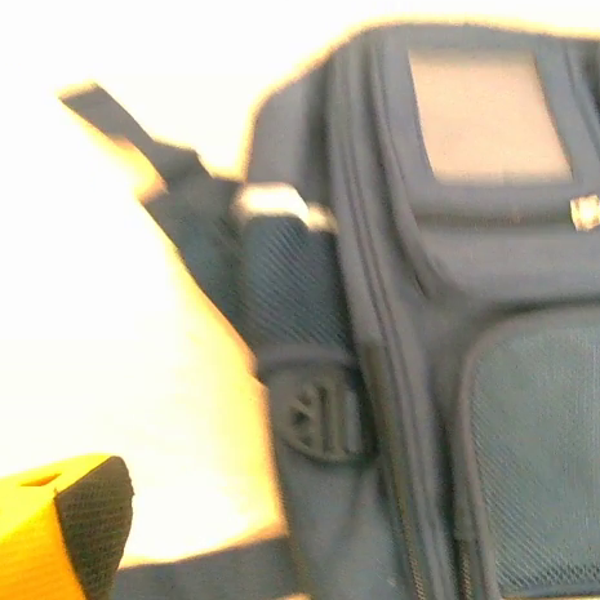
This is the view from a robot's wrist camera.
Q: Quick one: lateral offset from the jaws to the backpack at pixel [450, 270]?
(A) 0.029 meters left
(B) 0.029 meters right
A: B
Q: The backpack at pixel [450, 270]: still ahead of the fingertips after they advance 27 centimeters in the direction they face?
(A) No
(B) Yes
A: A
